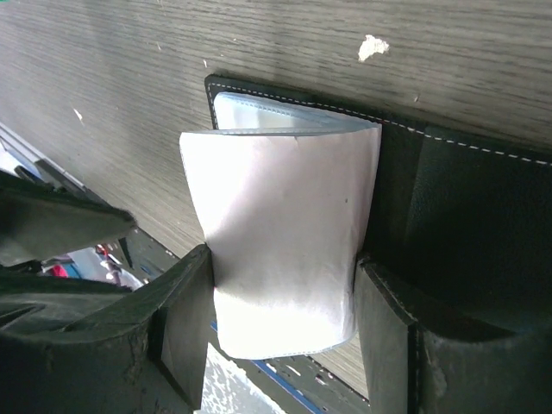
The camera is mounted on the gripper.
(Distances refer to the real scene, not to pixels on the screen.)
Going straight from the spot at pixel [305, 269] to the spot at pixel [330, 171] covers 1.4 inches.
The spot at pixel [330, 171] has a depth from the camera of 4.4 inches.
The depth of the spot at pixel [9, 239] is 7.7 inches.
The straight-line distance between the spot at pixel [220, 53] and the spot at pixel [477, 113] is 4.0 inches.
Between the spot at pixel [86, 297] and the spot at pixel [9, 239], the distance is 2.6 inches.
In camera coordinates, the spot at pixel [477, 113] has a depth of 3.7 inches.
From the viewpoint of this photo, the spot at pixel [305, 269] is 5.0 inches away.
